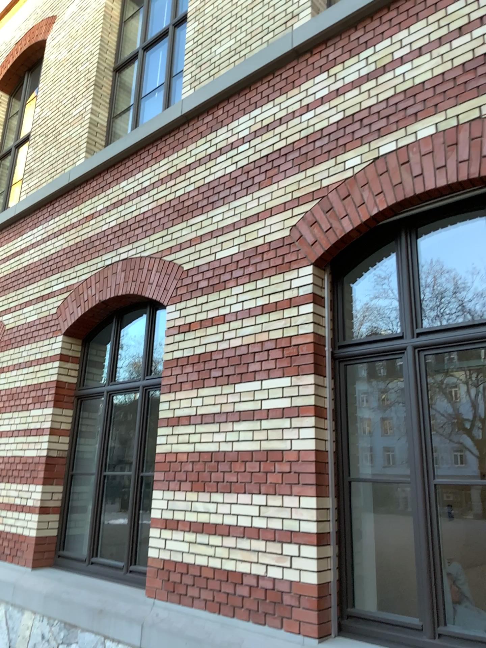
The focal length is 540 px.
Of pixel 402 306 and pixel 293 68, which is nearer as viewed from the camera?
pixel 402 306

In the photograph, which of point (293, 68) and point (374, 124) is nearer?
point (374, 124)

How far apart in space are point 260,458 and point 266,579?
0.75 m

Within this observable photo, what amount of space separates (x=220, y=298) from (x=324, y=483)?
1645 mm

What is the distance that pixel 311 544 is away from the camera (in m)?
3.30

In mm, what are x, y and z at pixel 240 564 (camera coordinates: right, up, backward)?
(-10, -1633, -3545)

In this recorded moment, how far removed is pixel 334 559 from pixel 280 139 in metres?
3.09

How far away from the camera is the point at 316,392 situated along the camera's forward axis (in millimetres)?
3555

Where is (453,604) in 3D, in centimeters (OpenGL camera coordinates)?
(157, -214, -399)

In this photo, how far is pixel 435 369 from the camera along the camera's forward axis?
14.9 ft

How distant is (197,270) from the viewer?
4.54 m

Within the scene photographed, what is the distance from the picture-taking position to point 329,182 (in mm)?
3840

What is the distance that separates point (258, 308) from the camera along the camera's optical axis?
400 cm

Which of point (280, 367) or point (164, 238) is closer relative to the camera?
point (280, 367)

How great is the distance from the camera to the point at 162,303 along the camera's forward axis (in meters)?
4.73

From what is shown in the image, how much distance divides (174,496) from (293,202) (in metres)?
2.41

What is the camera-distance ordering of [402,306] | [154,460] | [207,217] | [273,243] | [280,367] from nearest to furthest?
[402,306]
[280,367]
[273,243]
[154,460]
[207,217]

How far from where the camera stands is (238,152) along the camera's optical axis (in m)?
4.61

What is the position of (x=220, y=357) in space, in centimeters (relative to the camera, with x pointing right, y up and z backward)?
(-17, -31, -412)

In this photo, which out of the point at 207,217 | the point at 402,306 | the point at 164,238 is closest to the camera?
the point at 402,306

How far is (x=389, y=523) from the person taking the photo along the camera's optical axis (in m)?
3.80

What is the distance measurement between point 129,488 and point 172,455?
83 centimetres

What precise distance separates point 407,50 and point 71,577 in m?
4.98
